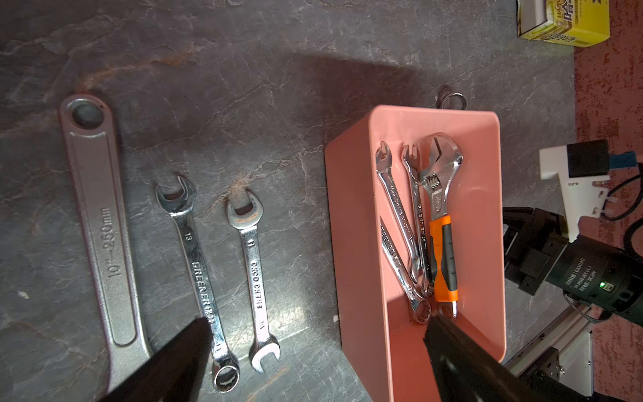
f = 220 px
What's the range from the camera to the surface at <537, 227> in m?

about 0.257 m

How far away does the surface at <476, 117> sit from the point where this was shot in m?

about 0.207 m

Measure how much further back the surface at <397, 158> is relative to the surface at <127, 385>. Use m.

about 0.208 m

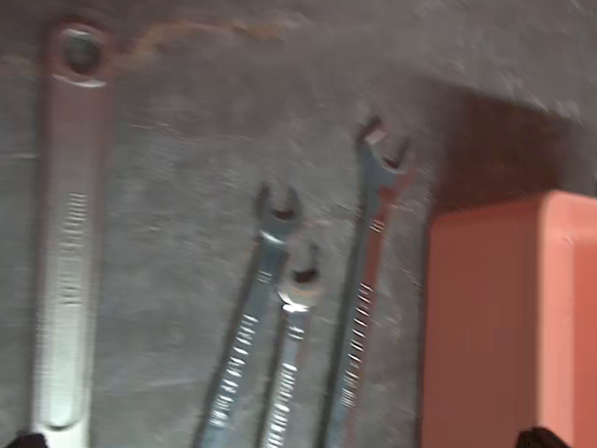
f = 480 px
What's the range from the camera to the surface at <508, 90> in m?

about 0.339 m

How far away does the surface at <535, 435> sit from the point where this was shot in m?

about 0.094 m

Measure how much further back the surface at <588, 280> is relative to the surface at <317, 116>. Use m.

about 0.077 m

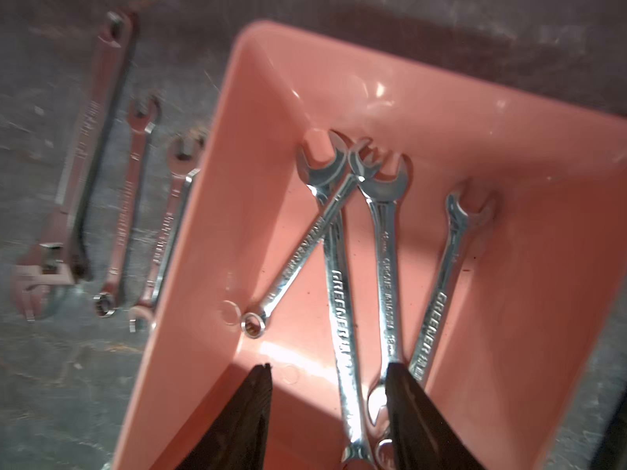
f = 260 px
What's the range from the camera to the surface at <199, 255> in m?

about 0.131 m

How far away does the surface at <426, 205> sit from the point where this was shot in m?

about 0.171 m

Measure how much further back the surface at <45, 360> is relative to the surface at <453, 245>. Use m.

about 0.083 m

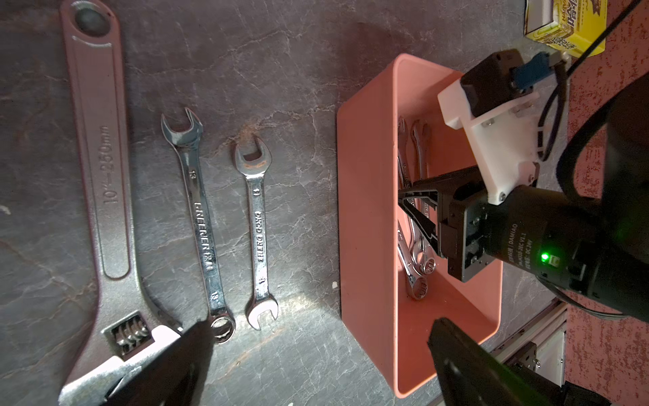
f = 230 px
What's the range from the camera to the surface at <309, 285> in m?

about 0.223 m

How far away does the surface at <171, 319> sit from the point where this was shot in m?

about 0.166 m

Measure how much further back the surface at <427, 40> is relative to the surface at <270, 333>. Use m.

about 0.076 m

